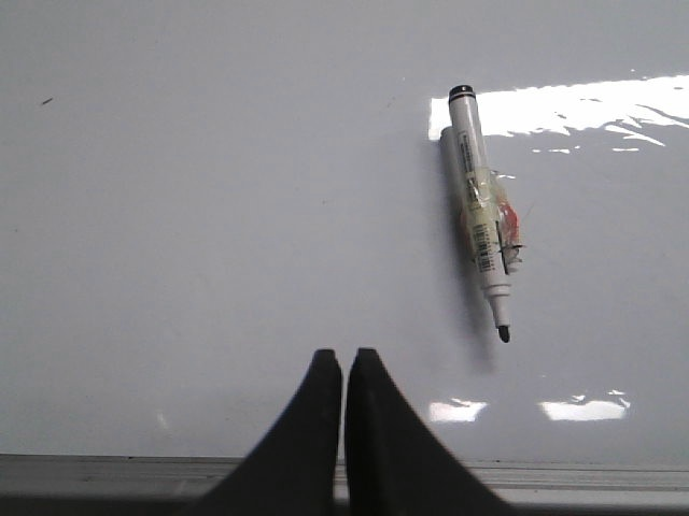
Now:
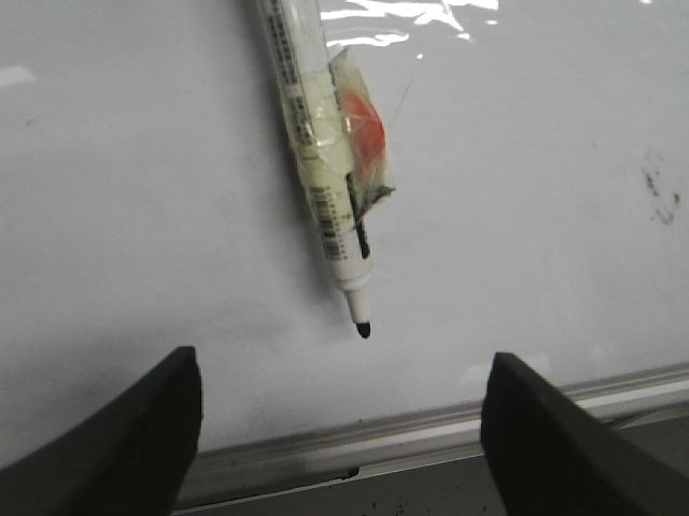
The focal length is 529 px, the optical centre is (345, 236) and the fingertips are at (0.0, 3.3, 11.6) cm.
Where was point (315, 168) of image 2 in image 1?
[478, 214]
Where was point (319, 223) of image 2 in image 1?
[477, 248]
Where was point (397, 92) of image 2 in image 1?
[526, 205]
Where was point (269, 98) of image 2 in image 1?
[450, 203]
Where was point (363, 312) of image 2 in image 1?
[504, 316]
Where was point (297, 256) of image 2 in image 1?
[456, 299]
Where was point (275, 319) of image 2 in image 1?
[436, 344]
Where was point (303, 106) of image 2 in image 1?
[474, 181]
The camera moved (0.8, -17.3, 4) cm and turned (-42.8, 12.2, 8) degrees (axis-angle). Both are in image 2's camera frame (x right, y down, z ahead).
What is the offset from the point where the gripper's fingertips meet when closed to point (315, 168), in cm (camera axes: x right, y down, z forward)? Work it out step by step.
In image 1: (478, 214)
Lens distortion: small
Without the rotation = (478, 214) rotated by (42.8, -12.2, -8) degrees = (345, -306)
Parallax in y = -306 - 168 = -474 px
Pixels from centre = -306 - 236 = -542 px
Depth = (focal length · move down - pixels from centre · move ahead) / parallax = (529 · (-17.3) - (-542) · 4) / (-474) = (-9151.7 - (-2168)) / (-474) = -6983.7 / (-474) = 14.7 cm
Right of the camera = (x - centre x) · depth / focal length = (315 - 345) · 14.7 / 529 = -0.8 cm
Down from the camera = (y - centre y) · depth / focal length = (168 - 236) · 14.7 / 529 = -1.9 cm
Offset = (right, down, depth) - fingertips = (-0.8, -1.9, 14.7) - (0.0, 3.3, 11.6) = (-0.8, -5.2, 3.1) cm
Is that point where the fingertips would close? no
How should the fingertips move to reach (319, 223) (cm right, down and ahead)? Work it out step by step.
In image 1: (477, 248)
Lens distortion: small
Without the rotation = (477, 248) rotated by (42.8, -12.2, -8) degrees = (346, -242)
Parallax in y = -242 - 223 = -465 px
Pixels from centre = -242 - 236 = -478 px
Depth = (focal length · move down - pixels from centre · move ahead) / parallax = (529 · (-17.3) - (-478) · 4) / (-465) = (-9151.7 - (-1912)) / (-465) = -7239.7 / (-465) = 15.6 cm
Right of the camera = (x - centre x) · depth / focal length = (319 - 345) · 15.6 / 529 = -0.8 cm
Down from the camera = (y - centre y) · depth / focal length = (223 - 236) · 15.6 / 529 = -0.4 cm
Offset = (right, down, depth) - fingertips = (-0.8, -0.4, 15.6) - (0.0, 3.3, 11.6) = (-0.8, -3.7, 4.0) cm
Is that point where the fingertips would close? no
